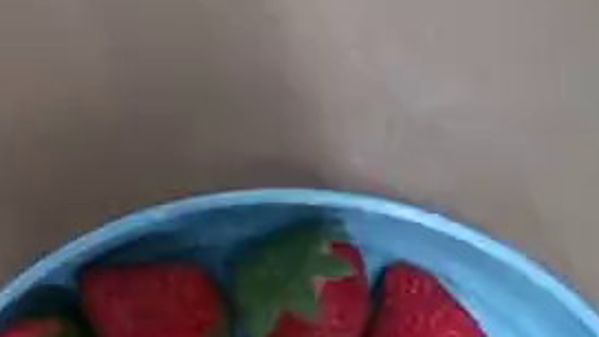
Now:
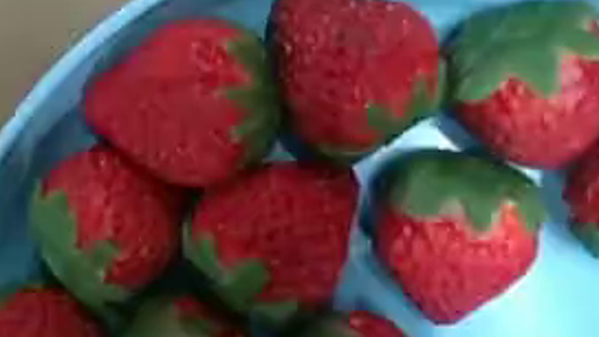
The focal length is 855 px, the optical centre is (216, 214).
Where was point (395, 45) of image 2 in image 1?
[179, 307]
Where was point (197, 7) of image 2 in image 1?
[22, 310]
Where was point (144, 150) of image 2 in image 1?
out of view
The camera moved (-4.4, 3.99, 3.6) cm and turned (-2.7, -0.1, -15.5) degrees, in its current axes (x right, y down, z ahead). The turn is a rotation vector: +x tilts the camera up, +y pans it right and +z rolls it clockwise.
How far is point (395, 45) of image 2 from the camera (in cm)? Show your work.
Same point in image 1: (179, 307)
Lens distortion: small
Corrected for the turn = (179, 307) rotated by (2.7, 0.1, 15.5) degrees = (163, 254)
Disparity in x = 163 - 395 = -232 px
Pixels from centre = 163 - 216 = -53 px
Depth = (focal length * move right - pixels from centre * move ahead) / disparity = (855 * (-4.4) - (-53) * 3.6) / (-232) = (-3762 - (-190.8)) / (-232) = -3571.2 / (-232) = 15.4 cm
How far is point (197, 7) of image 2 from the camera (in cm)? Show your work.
Same point in image 1: (22, 310)
Lens distortion: small
Corrected for the turn = (22, 310) rotated by (2.7, 0.1, 15.5) degrees = (11, 215)
Disparity in y = 215 - 7 = 208 px
Pixels from centre = 215 - 214 = 1 px
Depth = (focal length * move down - pixels from centre * move ahead) / disparity = (855 * 3.99 - 1 * 3.6) / 208 = (3411.45 - 3.6) / 208 = 3407.85 / 208 = 16.4 cm
